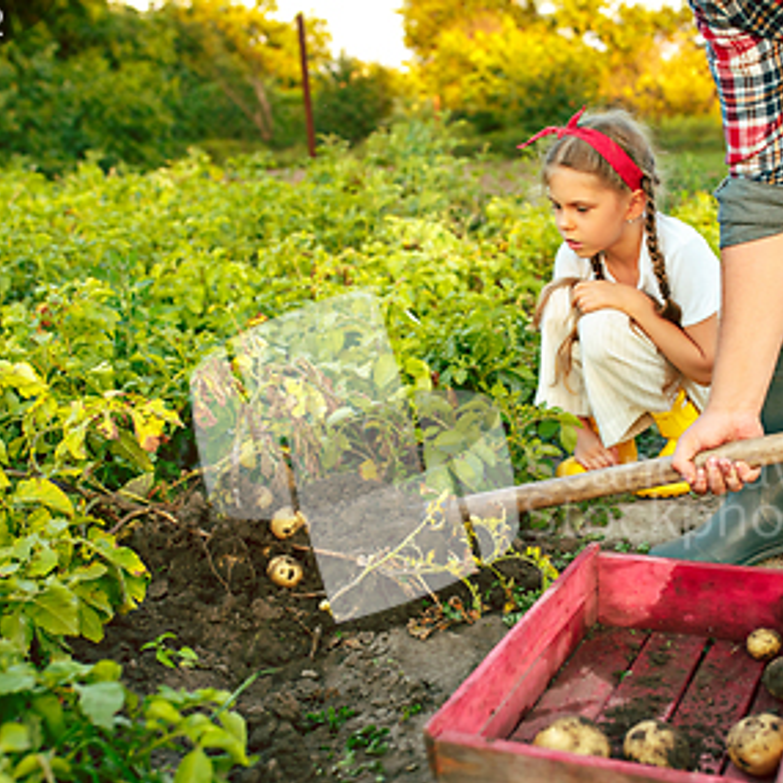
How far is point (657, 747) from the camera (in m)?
1.647
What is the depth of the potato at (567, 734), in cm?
164.0
